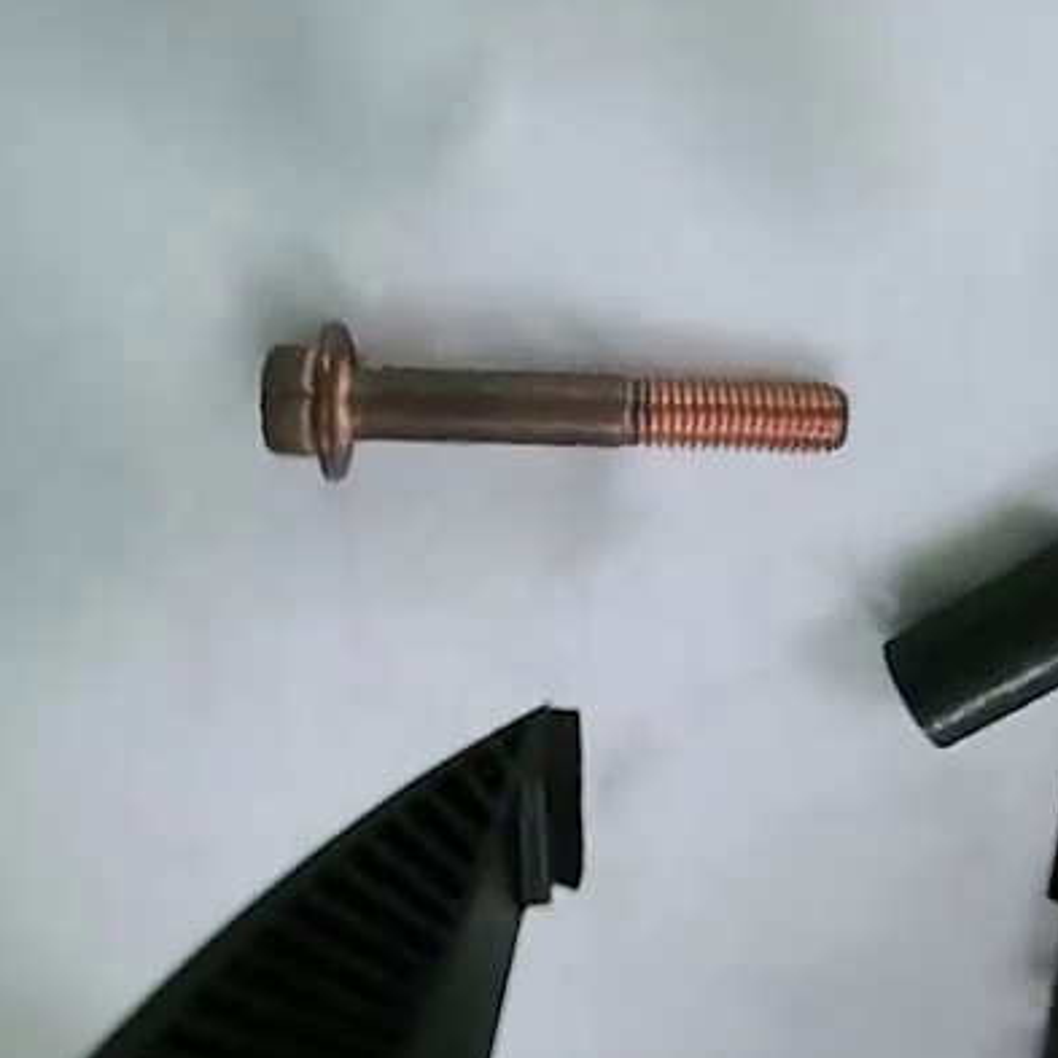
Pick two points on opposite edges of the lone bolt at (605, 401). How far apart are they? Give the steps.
Actual size ≈ 7.5 cm
Opposite edges: (259, 401), (846, 401)
Size in the image = 846 − 259 = 587 px
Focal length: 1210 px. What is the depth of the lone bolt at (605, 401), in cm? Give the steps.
Distance = focal length × actual size / size in the image = 1210 × 7.5 / 587 = 15.5 cm
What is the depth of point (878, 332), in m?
0.160
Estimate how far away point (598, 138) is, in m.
0.150
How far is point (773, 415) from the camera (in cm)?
15.7
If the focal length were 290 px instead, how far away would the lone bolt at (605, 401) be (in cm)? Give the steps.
Distance = focal length × actual size / size in the image = 290 × 7.5 / 587 = 3.7 cm
